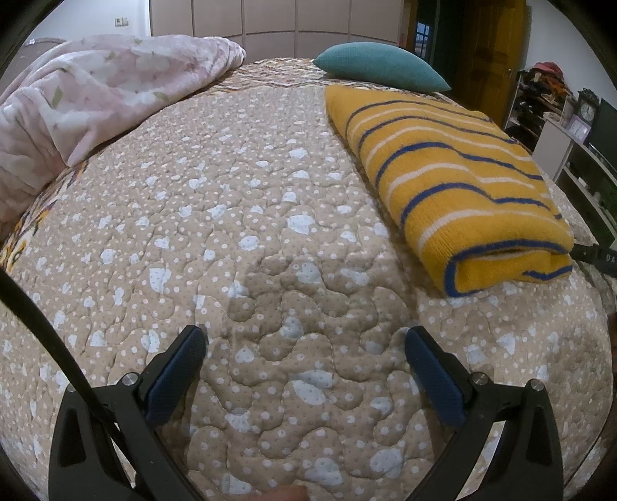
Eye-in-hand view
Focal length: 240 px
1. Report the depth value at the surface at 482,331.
4.0 inches
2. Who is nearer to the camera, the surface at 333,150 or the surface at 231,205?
the surface at 231,205
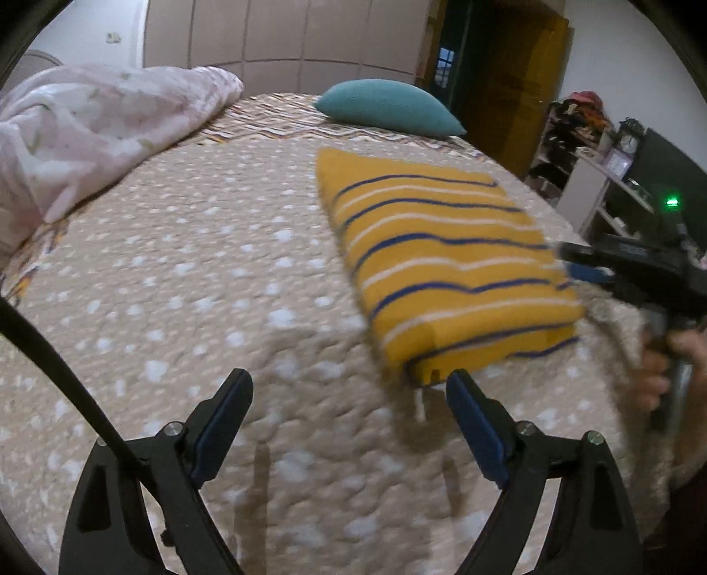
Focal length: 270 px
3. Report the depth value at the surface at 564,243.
8.0 inches
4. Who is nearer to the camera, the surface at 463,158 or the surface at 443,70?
the surface at 463,158
